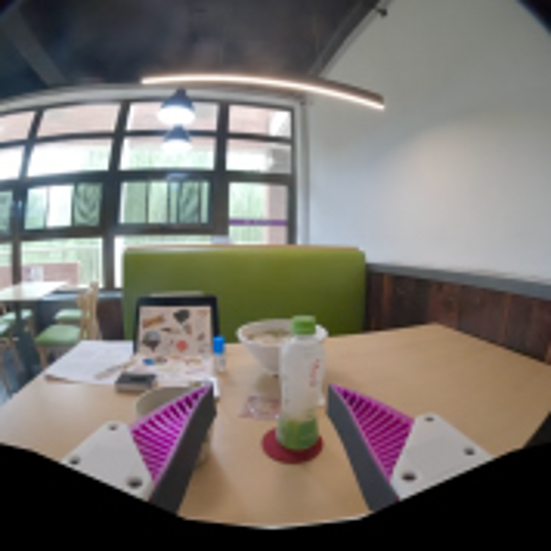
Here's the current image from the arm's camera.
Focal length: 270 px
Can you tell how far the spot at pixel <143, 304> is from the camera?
Roughly 67.7 centimetres
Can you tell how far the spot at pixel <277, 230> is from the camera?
Roughly 346.3 centimetres
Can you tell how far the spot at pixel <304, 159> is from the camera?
Roughly 322.8 centimetres
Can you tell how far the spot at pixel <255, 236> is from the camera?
Roughly 335.6 centimetres
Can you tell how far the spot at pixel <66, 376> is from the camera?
Roughly 42.0 centimetres
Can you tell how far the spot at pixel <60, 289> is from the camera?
Roughly 226.3 centimetres
